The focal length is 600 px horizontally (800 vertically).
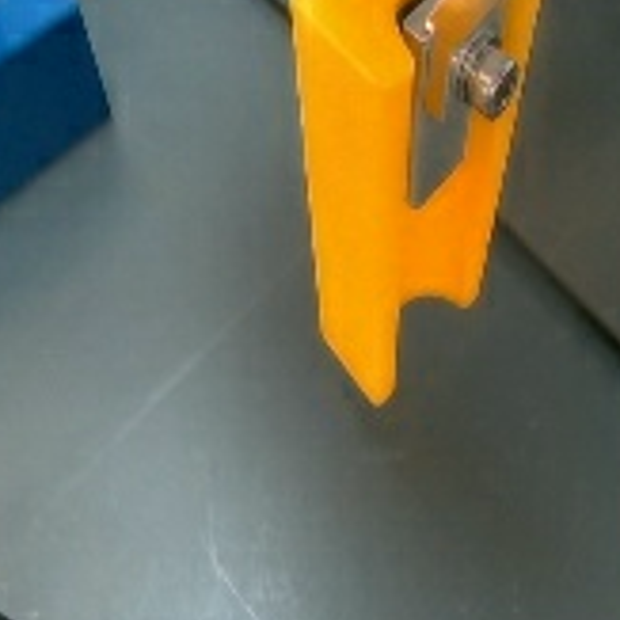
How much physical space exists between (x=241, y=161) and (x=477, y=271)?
13.3 cm

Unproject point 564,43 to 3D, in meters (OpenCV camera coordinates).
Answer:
(0.105, -0.082, 0.230)

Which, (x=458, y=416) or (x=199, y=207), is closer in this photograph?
(x=458, y=416)

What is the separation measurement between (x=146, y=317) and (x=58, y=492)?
5.8 cm

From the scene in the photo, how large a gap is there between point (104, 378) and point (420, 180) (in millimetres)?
149

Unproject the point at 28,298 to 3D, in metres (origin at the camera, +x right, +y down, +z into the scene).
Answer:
(-0.114, -0.004, 0.253)

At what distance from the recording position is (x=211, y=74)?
0.304 meters

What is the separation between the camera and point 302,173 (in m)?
0.277

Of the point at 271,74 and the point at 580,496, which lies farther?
the point at 271,74

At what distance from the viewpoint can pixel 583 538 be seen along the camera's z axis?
20.6 cm

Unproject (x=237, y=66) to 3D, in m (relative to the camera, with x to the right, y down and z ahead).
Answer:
(-0.037, -0.095, 0.306)

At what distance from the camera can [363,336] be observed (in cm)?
17.9

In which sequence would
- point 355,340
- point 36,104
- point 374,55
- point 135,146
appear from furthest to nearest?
point 135,146 > point 36,104 > point 355,340 > point 374,55

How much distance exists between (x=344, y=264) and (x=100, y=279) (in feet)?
0.436

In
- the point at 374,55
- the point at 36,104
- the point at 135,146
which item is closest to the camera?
the point at 374,55

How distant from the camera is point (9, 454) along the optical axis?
0.742 ft

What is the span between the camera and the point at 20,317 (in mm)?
249

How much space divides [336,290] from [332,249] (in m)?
0.015

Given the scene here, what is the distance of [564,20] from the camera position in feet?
0.754

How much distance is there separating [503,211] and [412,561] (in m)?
0.118

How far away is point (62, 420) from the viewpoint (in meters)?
0.230

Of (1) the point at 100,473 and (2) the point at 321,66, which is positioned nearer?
(2) the point at 321,66

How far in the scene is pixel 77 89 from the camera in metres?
0.273
